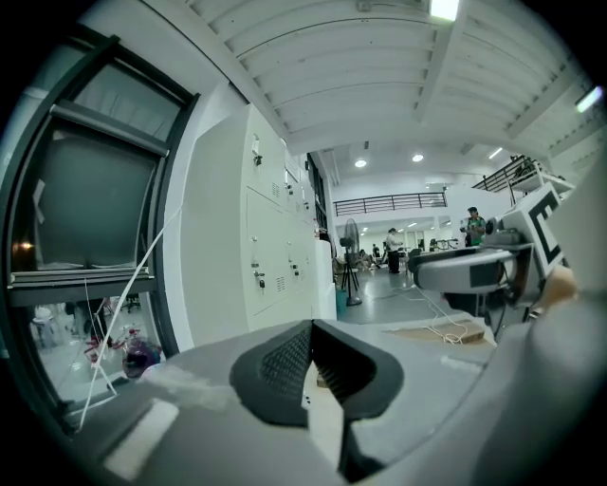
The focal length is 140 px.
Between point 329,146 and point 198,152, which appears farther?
point 329,146

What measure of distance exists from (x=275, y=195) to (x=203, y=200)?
319mm

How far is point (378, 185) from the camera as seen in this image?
4190 mm

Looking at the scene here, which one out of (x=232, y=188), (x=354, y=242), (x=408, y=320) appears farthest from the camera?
(x=354, y=242)

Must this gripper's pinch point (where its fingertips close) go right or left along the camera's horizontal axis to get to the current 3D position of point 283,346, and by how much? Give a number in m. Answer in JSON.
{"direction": "left", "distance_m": 0.022}

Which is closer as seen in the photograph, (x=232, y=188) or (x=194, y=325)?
(x=232, y=188)

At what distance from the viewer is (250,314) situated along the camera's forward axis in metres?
0.42

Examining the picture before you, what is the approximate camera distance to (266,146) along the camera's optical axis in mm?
591

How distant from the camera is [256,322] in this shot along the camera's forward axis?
1.451ft

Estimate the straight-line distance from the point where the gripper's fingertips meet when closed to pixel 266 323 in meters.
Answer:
0.48

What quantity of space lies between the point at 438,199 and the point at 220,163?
5.48 m

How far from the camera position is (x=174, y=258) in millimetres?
556

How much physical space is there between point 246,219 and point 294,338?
1.458 ft

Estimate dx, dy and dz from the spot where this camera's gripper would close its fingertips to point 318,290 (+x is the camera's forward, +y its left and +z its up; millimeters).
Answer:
(1125, -81, -334)

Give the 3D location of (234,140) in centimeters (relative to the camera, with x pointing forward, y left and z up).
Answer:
(46.1, 29.4, 42.7)

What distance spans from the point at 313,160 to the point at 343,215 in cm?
228.2

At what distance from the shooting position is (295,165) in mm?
950

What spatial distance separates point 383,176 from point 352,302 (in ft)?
13.68

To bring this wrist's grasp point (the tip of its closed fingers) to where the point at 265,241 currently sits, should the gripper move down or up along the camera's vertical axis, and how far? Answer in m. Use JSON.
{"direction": "up", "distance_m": 0.075}

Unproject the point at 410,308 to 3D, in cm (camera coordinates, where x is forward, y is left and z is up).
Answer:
(175.0, -149.6, -90.8)

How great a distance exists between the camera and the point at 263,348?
65 millimetres

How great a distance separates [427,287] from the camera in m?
0.10

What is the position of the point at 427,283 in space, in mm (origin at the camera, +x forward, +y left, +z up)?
(104, -106, -32)

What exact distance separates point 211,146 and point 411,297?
10.098ft

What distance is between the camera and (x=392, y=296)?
2308mm

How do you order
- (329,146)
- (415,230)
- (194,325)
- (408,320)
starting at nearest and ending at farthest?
(194,325) → (408,320) → (329,146) → (415,230)
